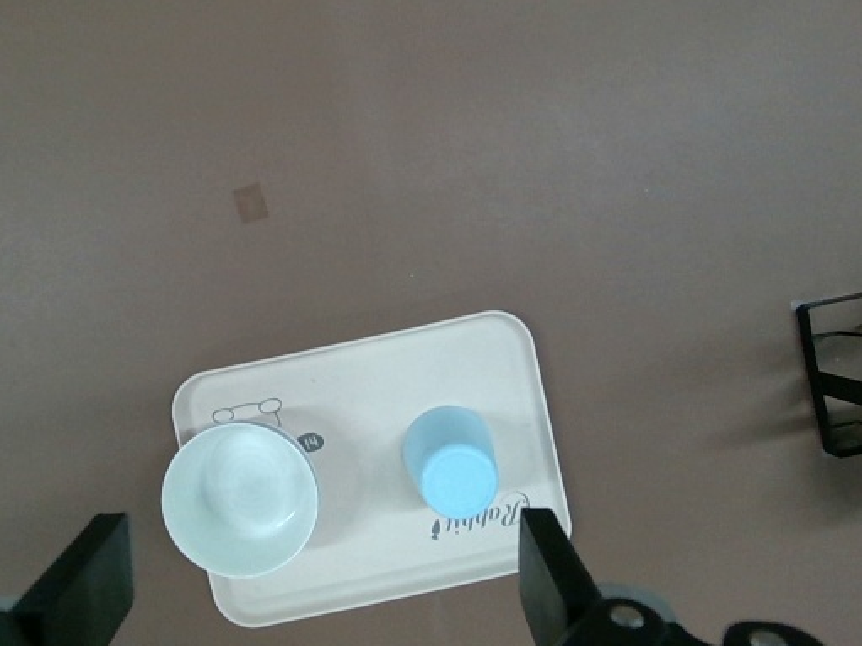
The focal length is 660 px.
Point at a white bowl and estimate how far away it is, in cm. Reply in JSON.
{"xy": [242, 498], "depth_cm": 53.3}
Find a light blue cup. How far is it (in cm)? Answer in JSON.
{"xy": [452, 457], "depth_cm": 46.2}
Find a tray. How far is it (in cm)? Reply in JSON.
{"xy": [382, 371], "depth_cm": 54.7}
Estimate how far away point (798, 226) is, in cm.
54.4
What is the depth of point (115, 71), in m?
0.544
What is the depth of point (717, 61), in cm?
54.2
